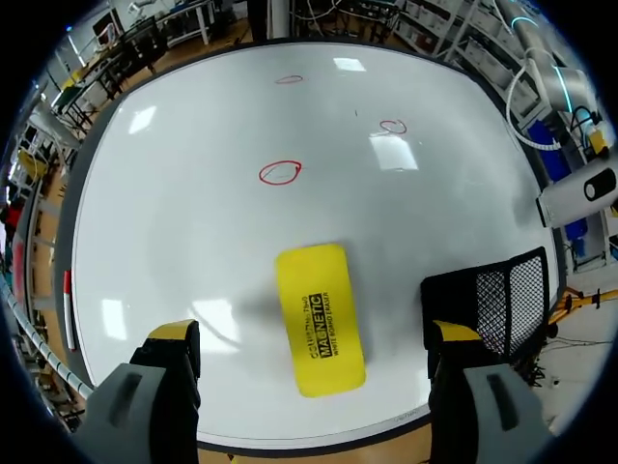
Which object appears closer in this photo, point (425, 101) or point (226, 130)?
point (226, 130)

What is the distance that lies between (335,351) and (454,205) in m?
0.19

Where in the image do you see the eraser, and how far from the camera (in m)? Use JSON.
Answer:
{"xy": [321, 317], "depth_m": 0.128}

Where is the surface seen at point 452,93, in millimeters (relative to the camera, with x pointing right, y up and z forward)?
(269, 278, 251)

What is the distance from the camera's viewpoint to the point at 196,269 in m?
0.16

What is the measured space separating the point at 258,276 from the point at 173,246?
90 millimetres

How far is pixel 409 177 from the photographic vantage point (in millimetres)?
189

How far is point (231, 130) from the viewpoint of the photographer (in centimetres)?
19.2

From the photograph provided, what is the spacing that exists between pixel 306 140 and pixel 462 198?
0.617 ft

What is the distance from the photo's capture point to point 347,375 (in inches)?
4.63

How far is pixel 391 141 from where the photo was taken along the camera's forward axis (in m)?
0.20

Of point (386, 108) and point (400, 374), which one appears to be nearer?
point (400, 374)

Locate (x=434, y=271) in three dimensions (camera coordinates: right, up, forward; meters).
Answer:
(0.113, -0.033, 0.167)

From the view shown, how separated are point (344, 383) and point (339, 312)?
0.06 meters

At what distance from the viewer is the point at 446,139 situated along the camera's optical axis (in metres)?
0.21

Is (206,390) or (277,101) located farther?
(277,101)

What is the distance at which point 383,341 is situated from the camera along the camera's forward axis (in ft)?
0.49

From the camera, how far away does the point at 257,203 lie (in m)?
0.17
